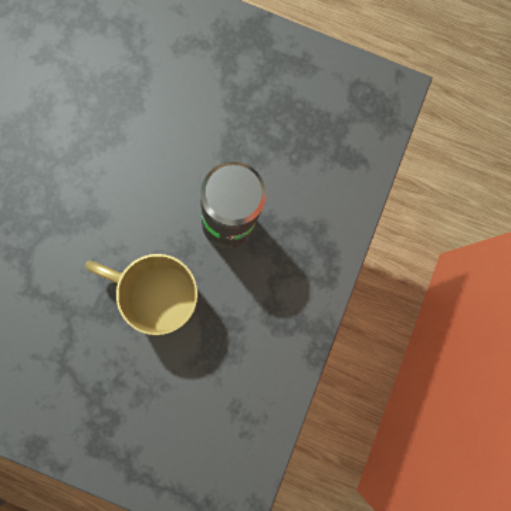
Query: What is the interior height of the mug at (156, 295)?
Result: 0.070 meters.
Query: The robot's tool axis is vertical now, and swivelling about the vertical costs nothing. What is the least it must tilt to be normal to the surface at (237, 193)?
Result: 0°.
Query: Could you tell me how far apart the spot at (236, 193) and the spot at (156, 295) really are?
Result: 0.165 meters.
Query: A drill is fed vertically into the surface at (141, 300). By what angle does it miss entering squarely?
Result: 1°.
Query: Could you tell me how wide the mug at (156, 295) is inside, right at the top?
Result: 0.068 meters.
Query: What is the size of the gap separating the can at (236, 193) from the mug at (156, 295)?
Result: 0.040 meters.
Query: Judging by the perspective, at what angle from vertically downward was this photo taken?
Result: 9°.
